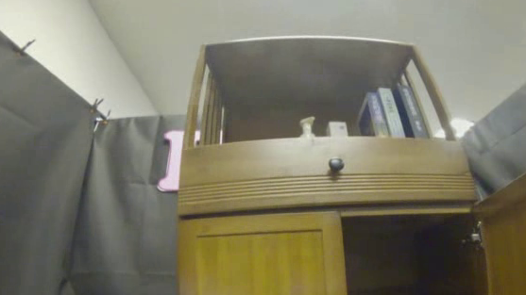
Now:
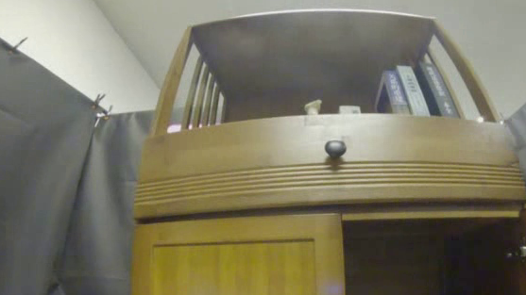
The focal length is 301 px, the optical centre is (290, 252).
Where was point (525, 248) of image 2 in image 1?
[474, 235]
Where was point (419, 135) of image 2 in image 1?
[396, 151]
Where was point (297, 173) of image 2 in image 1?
[307, 182]
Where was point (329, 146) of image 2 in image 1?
[331, 162]
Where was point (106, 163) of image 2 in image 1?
[108, 166]
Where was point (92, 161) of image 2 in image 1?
[94, 164]
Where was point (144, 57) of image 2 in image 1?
[135, 64]
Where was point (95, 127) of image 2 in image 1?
[95, 131]
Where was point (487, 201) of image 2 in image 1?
[447, 202]
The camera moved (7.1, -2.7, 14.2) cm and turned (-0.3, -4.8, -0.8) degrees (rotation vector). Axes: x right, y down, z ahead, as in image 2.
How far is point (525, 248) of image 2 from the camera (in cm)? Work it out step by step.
Match in image 1: (474, 235)
Lens distortion: too large to triangulate
Estimated depth ≈ 34.8 cm
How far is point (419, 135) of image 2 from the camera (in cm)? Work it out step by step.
Match in image 1: (396, 151)
Lens distortion: too large to triangulate
Estimated depth ≈ 40.3 cm
